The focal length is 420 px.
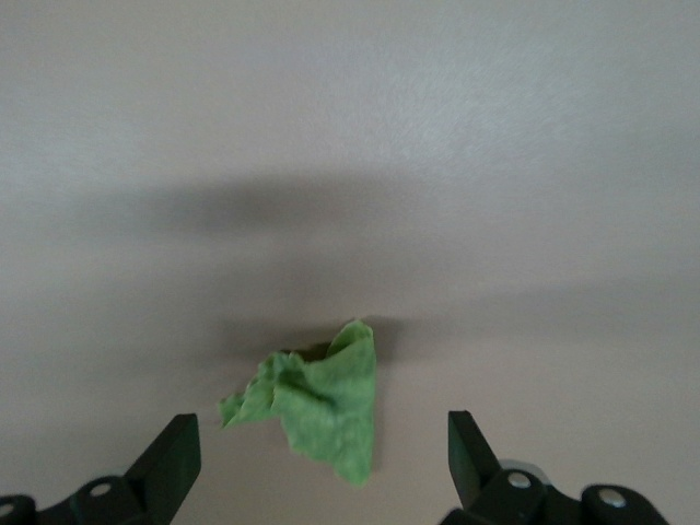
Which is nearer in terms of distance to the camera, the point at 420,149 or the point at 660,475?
the point at 420,149

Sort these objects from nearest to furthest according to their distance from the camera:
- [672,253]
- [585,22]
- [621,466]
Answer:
[585,22]
[672,253]
[621,466]

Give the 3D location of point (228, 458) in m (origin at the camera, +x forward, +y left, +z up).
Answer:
(0.288, 0.085, -0.133)

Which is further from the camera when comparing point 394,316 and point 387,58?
point 394,316

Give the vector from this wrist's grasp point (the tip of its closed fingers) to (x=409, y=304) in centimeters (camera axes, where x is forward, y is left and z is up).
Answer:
(9.3, -4.5, 3.5)

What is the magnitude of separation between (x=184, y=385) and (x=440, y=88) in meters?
0.24

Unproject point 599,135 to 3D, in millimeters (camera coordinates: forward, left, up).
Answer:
(228, -135, 70)

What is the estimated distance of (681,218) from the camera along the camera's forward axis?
23.7 centimetres

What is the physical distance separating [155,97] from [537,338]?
0.26m

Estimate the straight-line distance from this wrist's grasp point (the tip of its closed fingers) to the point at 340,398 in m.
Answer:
0.10

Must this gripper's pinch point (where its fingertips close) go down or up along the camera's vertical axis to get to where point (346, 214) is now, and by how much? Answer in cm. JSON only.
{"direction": "up", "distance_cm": 8.8}

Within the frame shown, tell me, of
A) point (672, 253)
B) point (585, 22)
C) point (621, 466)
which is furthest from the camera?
point (621, 466)

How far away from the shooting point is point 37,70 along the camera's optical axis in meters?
0.23

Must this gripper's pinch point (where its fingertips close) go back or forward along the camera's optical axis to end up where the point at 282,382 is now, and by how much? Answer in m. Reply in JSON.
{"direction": "forward", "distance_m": 0.103}

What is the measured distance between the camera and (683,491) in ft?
0.91

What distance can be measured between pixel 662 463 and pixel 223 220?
0.32m

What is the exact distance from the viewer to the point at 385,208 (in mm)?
243

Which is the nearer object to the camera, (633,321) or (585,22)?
(585,22)

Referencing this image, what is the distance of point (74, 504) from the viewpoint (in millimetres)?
98

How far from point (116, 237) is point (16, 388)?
133 mm

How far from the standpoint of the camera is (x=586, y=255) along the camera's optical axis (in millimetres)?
244

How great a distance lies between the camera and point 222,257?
25.5cm

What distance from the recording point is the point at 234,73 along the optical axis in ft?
0.75

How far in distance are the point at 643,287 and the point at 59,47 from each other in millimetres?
358

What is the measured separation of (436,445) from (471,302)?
3.99 inches

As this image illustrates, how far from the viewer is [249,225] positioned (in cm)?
24.9

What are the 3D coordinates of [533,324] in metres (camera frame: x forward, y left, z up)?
(0.256, -0.109, -0.036)
